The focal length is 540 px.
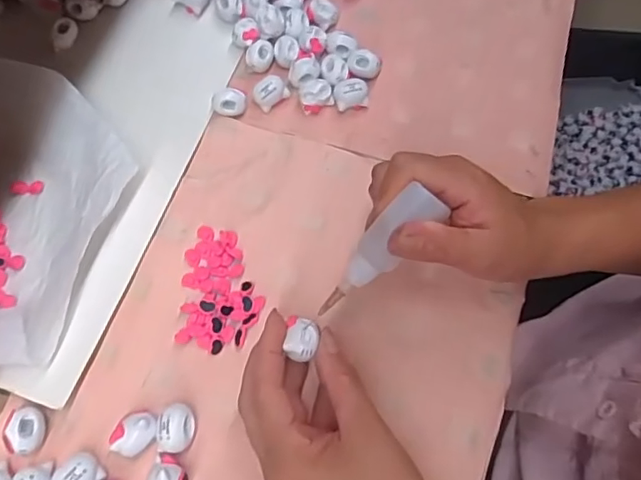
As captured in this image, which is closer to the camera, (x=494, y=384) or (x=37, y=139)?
(x=494, y=384)

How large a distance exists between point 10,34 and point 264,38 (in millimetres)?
213

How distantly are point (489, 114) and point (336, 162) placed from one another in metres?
0.124

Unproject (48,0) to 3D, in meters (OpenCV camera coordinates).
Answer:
(-0.223, -0.197, 0.421)

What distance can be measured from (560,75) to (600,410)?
0.781 feet

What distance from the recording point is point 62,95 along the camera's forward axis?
383 millimetres

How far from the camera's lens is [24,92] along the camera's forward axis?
0.390m

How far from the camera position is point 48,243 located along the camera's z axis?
0.365 meters

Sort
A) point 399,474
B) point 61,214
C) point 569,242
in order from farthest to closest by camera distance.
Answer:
1. point 61,214
2. point 569,242
3. point 399,474

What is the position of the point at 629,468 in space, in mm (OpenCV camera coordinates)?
(169, 123, 319)

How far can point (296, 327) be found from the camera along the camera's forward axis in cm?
32.1

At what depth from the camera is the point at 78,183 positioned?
374 mm

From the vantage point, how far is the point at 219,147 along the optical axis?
1.322 ft

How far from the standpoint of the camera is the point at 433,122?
1.344ft

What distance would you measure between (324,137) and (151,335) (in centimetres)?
18.4

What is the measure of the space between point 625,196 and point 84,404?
37.0 centimetres

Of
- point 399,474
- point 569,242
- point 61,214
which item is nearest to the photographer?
point 399,474

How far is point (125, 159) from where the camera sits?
1.189 feet

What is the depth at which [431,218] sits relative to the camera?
0.953 feet

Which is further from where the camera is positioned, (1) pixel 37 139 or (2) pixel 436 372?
(1) pixel 37 139

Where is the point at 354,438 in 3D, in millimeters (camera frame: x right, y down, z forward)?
(17, 98, 287)

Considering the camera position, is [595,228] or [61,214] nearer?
[595,228]

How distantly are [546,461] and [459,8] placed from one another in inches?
13.69
